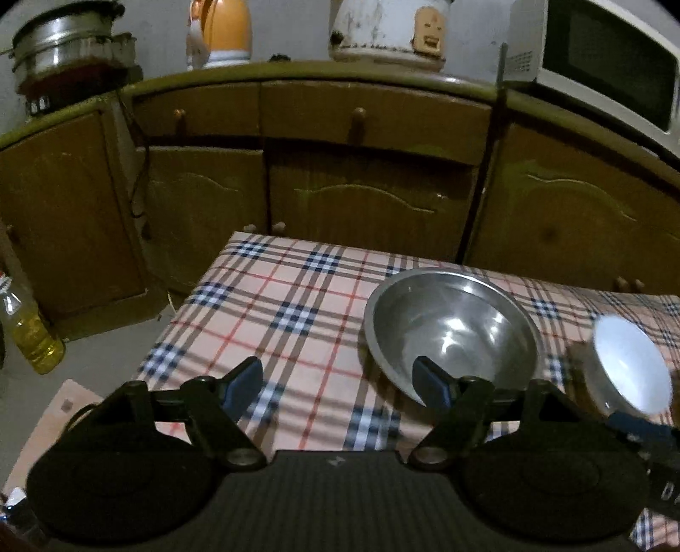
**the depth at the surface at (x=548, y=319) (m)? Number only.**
0.36

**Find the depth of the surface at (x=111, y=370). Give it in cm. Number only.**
72

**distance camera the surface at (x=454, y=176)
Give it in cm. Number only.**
50

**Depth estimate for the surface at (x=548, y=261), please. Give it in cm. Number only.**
53

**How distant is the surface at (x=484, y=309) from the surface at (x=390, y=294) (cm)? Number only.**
11

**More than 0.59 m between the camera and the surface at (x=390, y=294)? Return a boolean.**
False

